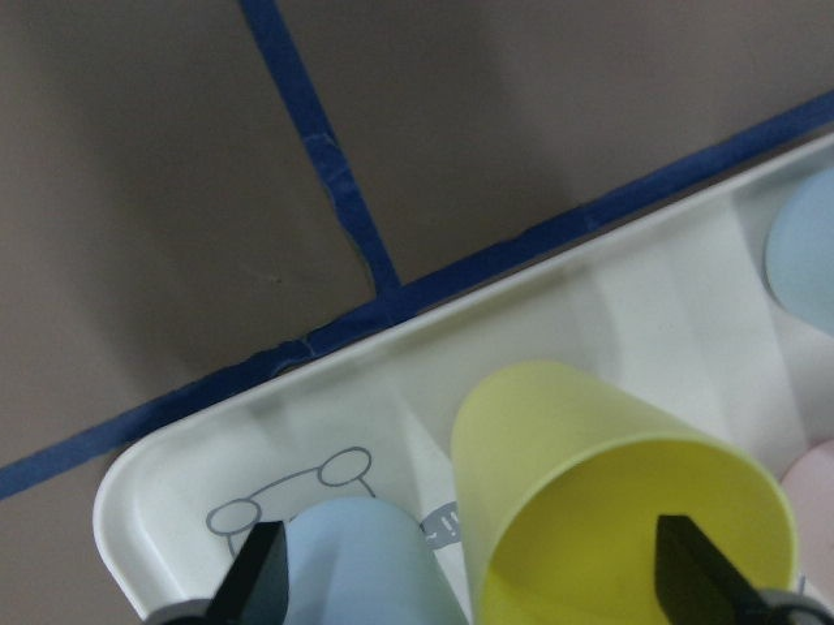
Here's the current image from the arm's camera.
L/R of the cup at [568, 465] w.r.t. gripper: Right
